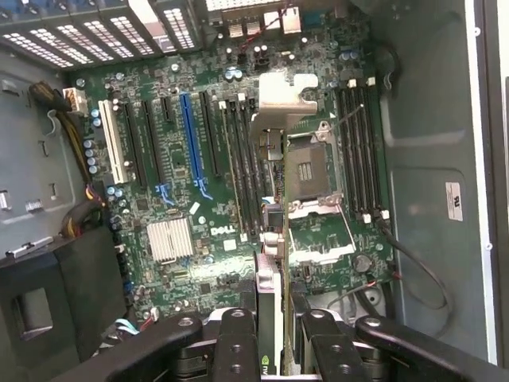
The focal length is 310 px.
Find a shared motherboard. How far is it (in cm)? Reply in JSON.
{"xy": [186, 178], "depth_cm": 34.2}
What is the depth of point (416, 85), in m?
0.28
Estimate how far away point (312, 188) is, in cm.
34.7
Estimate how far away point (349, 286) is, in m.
0.36
